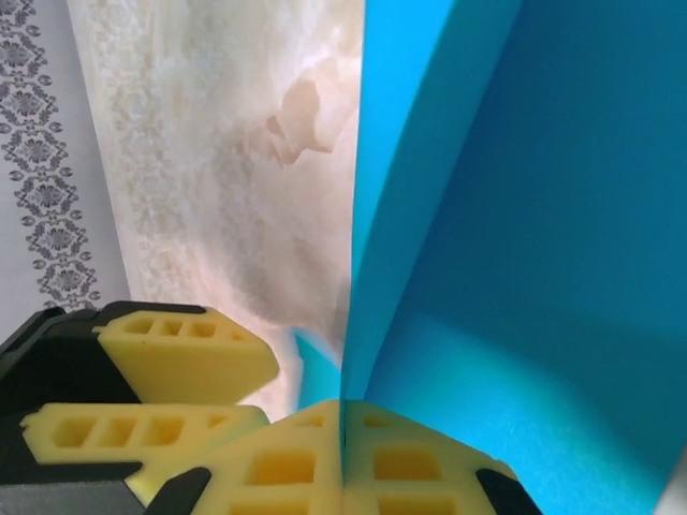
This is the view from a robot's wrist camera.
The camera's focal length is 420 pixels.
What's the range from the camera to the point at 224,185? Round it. about 9 inches
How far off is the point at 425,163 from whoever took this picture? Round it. about 4 inches
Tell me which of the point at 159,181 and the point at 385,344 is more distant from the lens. the point at 159,181
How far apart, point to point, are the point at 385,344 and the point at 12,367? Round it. about 5 inches
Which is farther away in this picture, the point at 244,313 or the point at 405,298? the point at 244,313
